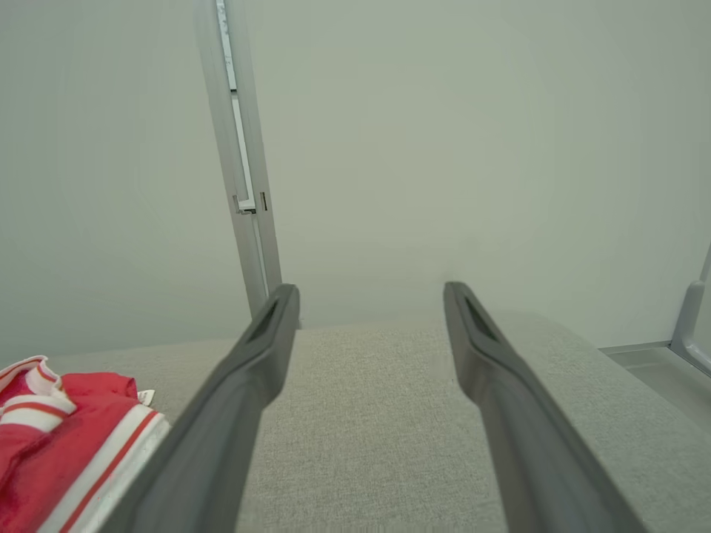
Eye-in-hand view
By my estimate, the spot at (455, 172) is 0.705 m from the camera.
The depth of the spot at (87, 89) is 0.596 m.
The distance between the lens and the spot at (543, 200) is 0.735 m.
A string stretched from the spot at (538, 89) to the spot at (87, 89) would measure 0.787 m.
